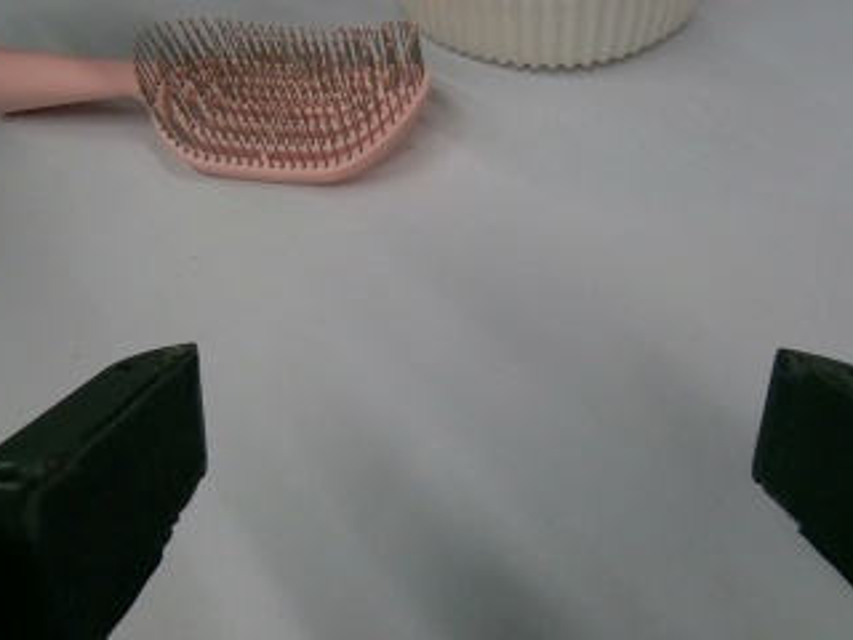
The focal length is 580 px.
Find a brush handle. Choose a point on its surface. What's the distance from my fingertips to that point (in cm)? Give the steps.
Where the fingertips would meet: pixel (466, 353), depth ≈ 11.2 cm
Brush handle: pixel (11, 78), depth ≈ 25.7 cm
Forward = object depth - fingertip depth = 25.7 - 11.2 = 14.5 cm
Right of the fingertips ≈ -19.1 cm
Down from the fingertips ≈ -11.4 cm
Total distance = √(forward² + right² + down²) = √(14.5² + (-19.1)² + (-11.4)²) = 26.6 cm
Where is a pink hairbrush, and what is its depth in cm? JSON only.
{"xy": [281, 105], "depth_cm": 23.2}
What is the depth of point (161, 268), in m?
0.209
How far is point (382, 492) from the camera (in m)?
0.150
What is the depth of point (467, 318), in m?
0.178
